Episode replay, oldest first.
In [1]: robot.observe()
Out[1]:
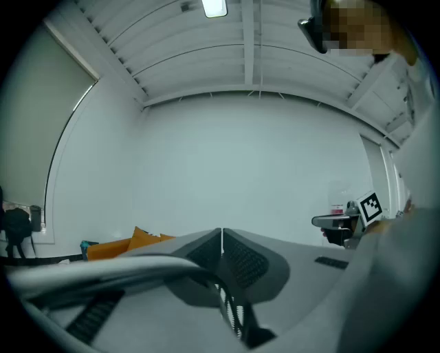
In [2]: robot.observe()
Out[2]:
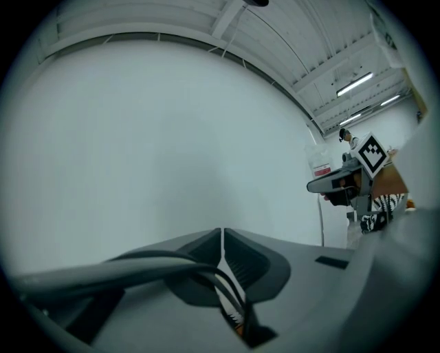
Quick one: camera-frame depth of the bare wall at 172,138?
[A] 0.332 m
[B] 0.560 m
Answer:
[A] 0.332 m
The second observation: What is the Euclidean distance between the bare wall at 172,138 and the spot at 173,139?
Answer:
0.009 m
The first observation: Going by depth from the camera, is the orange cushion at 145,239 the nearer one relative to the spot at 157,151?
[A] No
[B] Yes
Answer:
[B] Yes
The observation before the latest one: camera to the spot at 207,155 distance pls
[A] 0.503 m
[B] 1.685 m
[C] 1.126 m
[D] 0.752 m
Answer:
[C] 1.126 m
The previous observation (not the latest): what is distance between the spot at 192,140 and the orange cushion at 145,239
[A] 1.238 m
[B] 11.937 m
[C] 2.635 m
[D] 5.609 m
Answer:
[A] 1.238 m
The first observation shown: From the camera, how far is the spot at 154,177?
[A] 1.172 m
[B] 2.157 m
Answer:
[A] 1.172 m
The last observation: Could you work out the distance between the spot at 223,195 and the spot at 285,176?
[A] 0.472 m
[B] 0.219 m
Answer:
[A] 0.472 m
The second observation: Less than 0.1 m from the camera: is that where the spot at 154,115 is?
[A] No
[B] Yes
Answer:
[A] No
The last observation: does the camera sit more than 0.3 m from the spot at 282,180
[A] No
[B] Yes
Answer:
[B] Yes
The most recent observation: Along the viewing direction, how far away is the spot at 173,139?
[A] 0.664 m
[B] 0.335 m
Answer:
[B] 0.335 m
